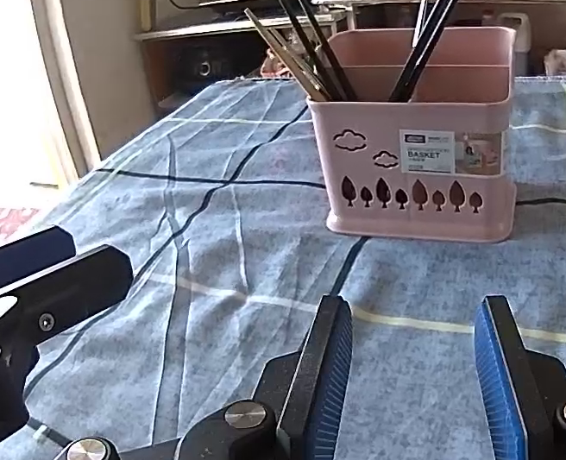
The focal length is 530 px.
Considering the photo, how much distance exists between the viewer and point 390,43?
41.7 centimetres

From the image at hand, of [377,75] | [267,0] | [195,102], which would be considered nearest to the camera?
[377,75]

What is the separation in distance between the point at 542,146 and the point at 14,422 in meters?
0.51

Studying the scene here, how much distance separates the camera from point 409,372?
290mm

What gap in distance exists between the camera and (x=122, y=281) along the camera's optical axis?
0.17 metres

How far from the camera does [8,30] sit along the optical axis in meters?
1.53

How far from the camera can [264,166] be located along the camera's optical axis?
544mm

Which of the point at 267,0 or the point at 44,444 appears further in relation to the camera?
the point at 267,0

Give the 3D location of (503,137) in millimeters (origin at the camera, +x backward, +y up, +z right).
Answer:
(-334, 62, 148)

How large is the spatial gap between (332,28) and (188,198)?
1.03m

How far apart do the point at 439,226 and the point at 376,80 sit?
0.12 m

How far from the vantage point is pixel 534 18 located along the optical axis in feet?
4.83

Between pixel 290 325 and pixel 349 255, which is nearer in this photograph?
pixel 290 325

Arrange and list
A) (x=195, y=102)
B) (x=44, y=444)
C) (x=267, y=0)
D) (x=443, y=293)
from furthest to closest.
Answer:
1. (x=267, y=0)
2. (x=195, y=102)
3. (x=443, y=293)
4. (x=44, y=444)

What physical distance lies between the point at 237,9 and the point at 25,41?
2.287ft

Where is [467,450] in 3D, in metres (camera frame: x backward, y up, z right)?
(-0.235, -0.111, 0.085)

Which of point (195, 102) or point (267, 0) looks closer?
point (195, 102)

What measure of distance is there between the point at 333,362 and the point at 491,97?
0.32 meters

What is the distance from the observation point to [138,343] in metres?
0.36

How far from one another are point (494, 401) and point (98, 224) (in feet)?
1.57

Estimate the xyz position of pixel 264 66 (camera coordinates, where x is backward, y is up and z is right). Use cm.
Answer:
(-158.0, 49.3, -6.8)

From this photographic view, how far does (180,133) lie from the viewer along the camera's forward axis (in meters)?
0.69

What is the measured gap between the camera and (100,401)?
1.029 ft
